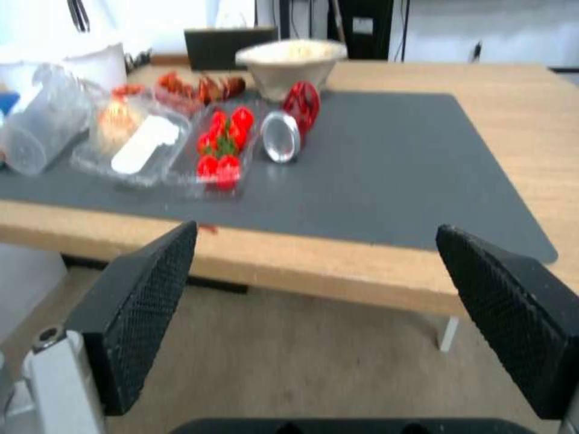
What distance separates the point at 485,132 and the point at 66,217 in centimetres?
53.0

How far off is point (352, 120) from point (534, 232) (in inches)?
10.71

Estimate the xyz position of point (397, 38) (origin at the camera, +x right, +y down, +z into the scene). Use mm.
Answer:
(945, -1169, 2492)

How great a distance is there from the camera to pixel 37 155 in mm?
383

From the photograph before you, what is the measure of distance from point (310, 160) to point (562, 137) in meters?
0.325

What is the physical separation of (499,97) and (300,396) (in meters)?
0.795

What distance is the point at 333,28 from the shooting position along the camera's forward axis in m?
2.524

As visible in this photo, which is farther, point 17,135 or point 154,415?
point 154,415

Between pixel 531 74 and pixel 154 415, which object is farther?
pixel 154 415

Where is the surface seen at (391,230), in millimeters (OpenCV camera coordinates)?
(94, 8, 267)

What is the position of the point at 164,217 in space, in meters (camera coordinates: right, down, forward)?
(-0.130, -0.001, 0.308)

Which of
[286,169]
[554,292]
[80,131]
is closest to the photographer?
[554,292]

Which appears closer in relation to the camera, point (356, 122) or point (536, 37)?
point (356, 122)

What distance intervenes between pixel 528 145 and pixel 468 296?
366 mm

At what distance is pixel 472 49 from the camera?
244.6 cm

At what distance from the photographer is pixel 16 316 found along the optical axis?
3.866 feet

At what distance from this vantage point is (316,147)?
0.399m

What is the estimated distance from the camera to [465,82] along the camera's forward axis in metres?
0.569

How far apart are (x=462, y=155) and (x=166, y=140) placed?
384 mm

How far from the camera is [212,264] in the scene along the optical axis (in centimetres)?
26.1

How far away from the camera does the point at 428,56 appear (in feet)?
8.334

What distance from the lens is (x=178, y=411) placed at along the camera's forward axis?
916 mm

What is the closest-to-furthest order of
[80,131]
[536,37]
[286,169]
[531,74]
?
[286,169] < [80,131] < [531,74] < [536,37]
